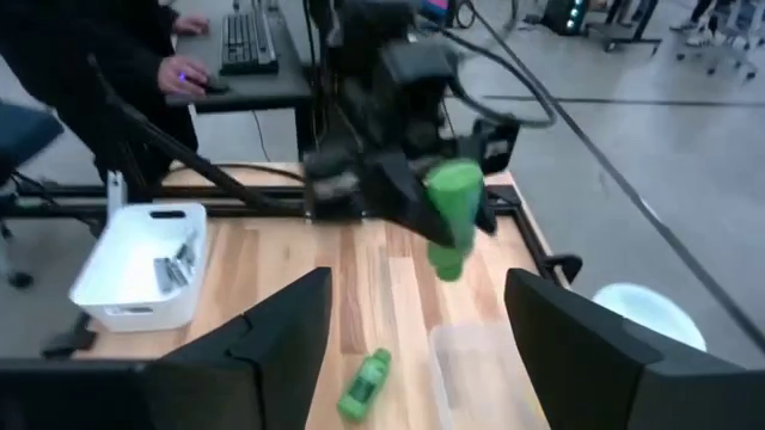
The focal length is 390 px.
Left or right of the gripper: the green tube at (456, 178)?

Right.

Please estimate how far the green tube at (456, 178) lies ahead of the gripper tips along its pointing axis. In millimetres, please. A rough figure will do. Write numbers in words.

One hundred fifty-six millimetres.

